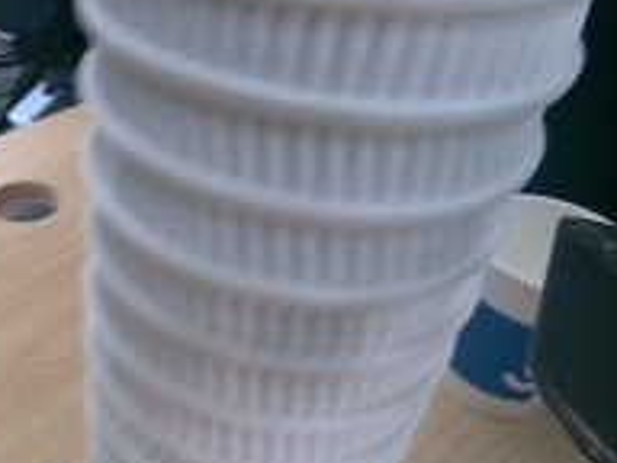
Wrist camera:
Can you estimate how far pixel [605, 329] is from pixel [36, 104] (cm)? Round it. 190 centimeters
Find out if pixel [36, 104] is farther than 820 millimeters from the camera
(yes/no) yes
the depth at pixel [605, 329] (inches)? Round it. 4 inches
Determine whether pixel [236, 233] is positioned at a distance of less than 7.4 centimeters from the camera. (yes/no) no
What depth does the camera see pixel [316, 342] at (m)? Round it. 0.11 meters
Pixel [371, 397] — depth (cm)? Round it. 13 centimeters
